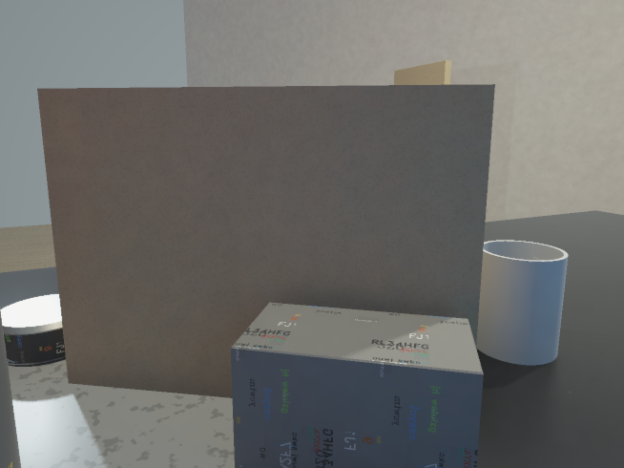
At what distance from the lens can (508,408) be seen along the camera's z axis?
329mm

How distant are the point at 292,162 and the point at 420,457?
0.18 metres

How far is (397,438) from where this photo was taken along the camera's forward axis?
0.23 m

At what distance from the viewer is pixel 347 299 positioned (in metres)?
0.31

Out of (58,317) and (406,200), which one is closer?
(406,200)

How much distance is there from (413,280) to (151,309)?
7.40 inches

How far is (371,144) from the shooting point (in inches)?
11.14

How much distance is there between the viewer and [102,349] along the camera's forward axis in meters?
0.35

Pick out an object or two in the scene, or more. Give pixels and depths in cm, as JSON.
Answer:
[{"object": "box", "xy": [358, 403], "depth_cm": 23.6}, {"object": "mug", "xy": [521, 301], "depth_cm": 37.7}]

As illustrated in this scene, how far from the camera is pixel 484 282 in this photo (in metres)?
0.40

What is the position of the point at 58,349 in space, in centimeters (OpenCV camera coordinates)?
(-21.0, 9.5, 38.8)

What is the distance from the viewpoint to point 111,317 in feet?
1.12

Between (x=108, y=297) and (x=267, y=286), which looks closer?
(x=267, y=286)

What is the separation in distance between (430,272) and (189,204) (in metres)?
0.17

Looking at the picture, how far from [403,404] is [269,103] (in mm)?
192

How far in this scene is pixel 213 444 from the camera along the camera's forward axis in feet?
0.95

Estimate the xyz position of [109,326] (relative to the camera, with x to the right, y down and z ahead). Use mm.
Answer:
(-150, 68, 343)

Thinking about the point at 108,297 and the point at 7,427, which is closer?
the point at 7,427
